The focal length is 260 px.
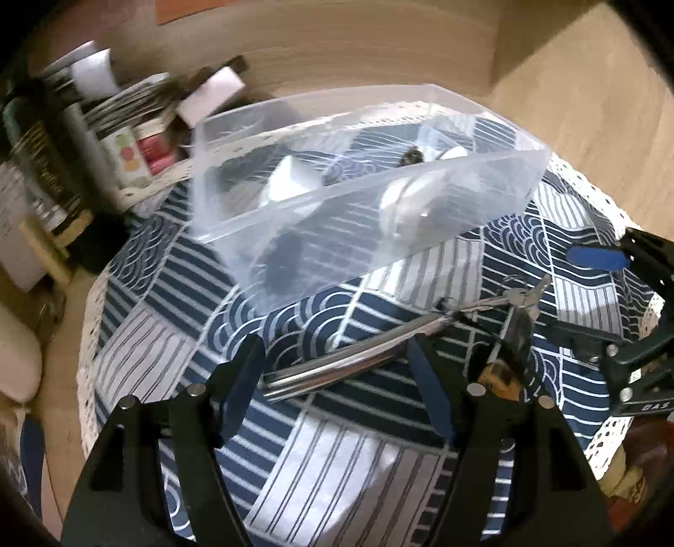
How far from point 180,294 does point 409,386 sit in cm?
15.2

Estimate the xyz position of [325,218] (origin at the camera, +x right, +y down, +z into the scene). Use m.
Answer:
(-0.005, -0.022, 0.105)

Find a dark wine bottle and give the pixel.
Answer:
(37, 168)

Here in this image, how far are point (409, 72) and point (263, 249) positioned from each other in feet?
1.254

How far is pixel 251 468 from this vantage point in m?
0.093

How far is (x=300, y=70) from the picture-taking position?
0.263 m

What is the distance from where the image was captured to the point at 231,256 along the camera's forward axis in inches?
3.88

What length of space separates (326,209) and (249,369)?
0.234 ft

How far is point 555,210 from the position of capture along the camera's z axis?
0.674ft

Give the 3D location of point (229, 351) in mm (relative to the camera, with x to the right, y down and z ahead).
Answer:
(-60, 44, 130)

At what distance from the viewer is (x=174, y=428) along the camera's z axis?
52 millimetres

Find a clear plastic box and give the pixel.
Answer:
(484, 177)

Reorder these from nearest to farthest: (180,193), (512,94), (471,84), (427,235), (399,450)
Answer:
1. (399,450)
2. (427,235)
3. (180,193)
4. (512,94)
5. (471,84)

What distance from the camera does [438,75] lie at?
0.307 metres

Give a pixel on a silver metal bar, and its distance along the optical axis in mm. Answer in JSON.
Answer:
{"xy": [349, 362], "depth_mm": 119}

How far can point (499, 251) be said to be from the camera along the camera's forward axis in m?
0.170

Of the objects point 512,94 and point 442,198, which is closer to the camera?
point 442,198

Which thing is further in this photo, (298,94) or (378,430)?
(298,94)

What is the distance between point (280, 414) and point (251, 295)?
0.062 m

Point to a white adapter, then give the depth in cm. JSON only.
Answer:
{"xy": [291, 181], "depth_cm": 15.3}

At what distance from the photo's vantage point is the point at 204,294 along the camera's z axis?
15.2 centimetres
